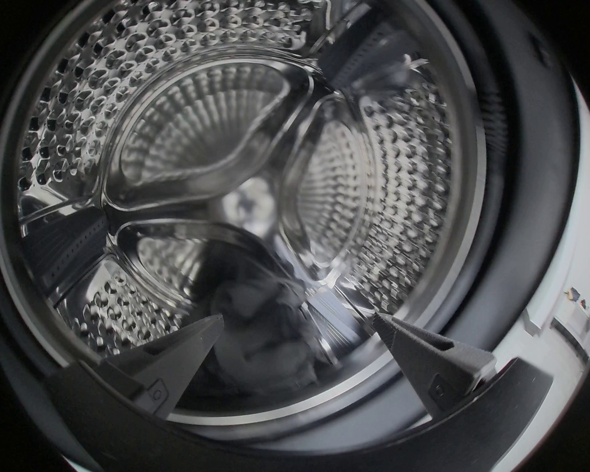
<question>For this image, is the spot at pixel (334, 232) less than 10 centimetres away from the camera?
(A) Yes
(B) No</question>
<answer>(B) No</answer>
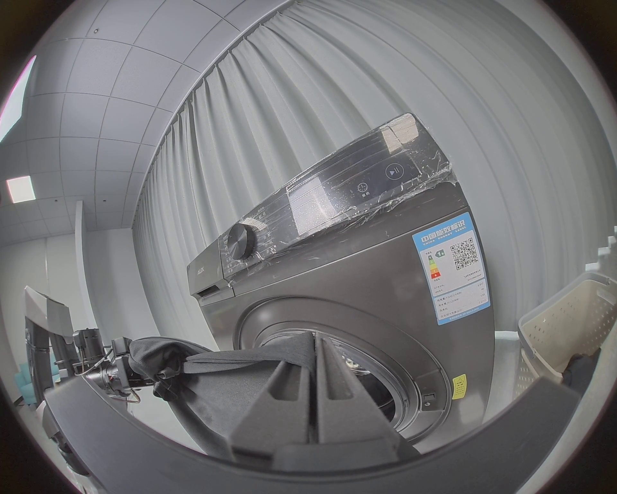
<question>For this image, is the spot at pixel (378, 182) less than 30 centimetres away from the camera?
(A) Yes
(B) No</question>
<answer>(A) Yes</answer>
